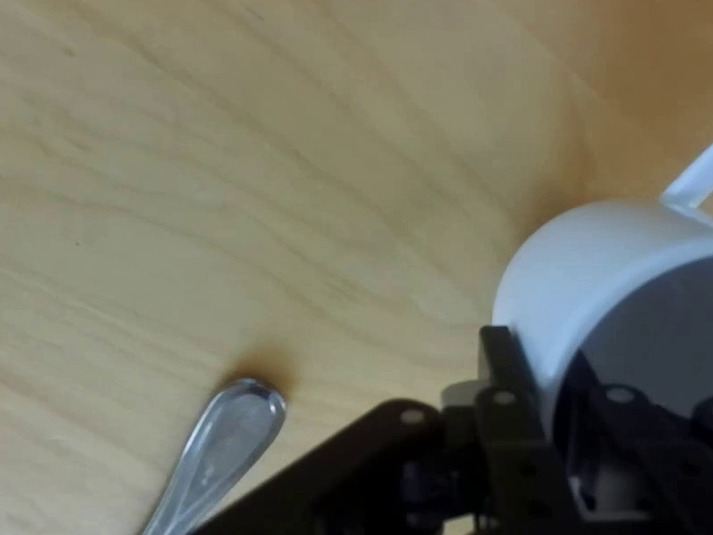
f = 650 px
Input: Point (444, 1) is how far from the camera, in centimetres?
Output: ~21.2 cm
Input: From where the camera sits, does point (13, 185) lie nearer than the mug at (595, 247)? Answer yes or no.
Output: No
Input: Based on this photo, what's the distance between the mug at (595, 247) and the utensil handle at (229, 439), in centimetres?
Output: ~14.0 cm
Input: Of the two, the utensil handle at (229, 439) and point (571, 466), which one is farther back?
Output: The utensil handle at (229, 439)
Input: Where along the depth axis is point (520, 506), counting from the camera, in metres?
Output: ~0.087 m
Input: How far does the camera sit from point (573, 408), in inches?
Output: ~5.2 in
